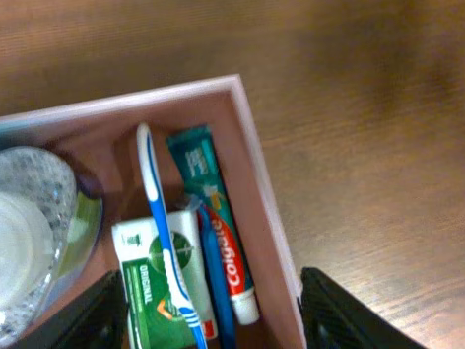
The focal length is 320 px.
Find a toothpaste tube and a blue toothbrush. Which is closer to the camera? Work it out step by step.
Toothpaste tube: at (190, 145), depth ≈ 24.6 cm
Blue toothbrush: at (181, 301), depth ≈ 20.5 cm
Compare the depths: 20.5 < 24.6
Closer: blue toothbrush
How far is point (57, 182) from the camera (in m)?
0.140
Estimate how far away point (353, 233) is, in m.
0.267
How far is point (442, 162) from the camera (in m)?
0.294
